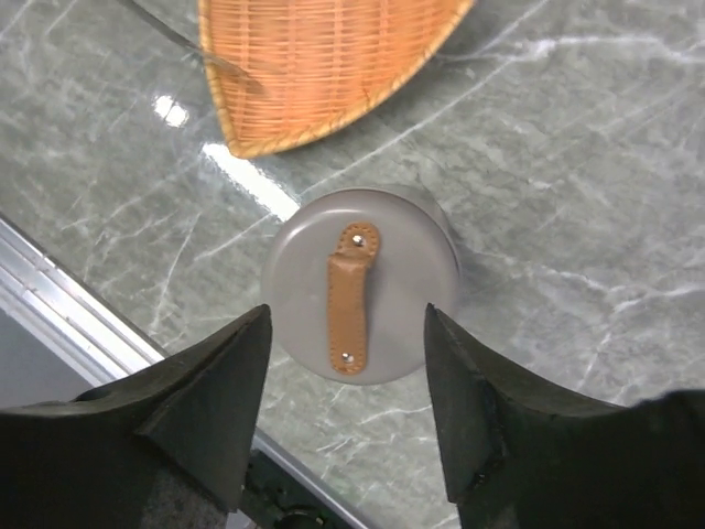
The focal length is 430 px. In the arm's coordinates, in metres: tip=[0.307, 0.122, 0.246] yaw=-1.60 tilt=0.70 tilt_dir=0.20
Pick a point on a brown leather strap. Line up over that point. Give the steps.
Brown leather strap: at (358, 243)
Going straight down, the gripper lands at: (377, 273)
Error right in the image ≈ -0.009 m
Error up in the image ≈ 0.015 m
Image right, in the arm's axes = (cos(yaw), sin(yaw)) = (cos(-1.60), sin(-1.60)) = (-0.029, -1.000)
Image up, in the arm's axes = (-sin(yaw), cos(yaw)) = (1.000, -0.029)
Move = error right × image right + error up × image up = -0.009 × (-0.029, -1.000) + 0.015 × (1.000, -0.029) = (0.015, 0.009) m
Target = tip + move = (0.307, 0.122) + (0.015, 0.009) = (0.322, 0.131) m
Length of the move = √(0.015² + 0.009²) = 0.017 m
Lined up before the move (within 0.02 m)? 0.017 < 0.02, so yes
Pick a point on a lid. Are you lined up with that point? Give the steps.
Lid: at (414, 272)
Going straight down, the gripper lands at: (377, 273)
Error right in the image ≈ 0.018 m
Error up in the image ≈ 0.001 m
Image right, in the arm's axes = (cos(yaw), sin(yaw)) = (cos(-1.60), sin(-1.60)) = (-0.029, -1.000)
Image up, in the arm's axes = (-sin(yaw), cos(yaw)) = (1.000, -0.029)
Move = error right × image right + error up × image up = 0.018 × (-0.029, -1.000) + 0.001 × (1.000, -0.029) = (0.000, -0.018) m
Target = tip + move = (0.307, 0.122) + (0.000, -0.018) = (0.307, 0.104) m
Length of the move = √(0.000² + (-0.018)²) = 0.018 m
Lined up (within 0.02 m)? 0.018 < 0.02, so yes
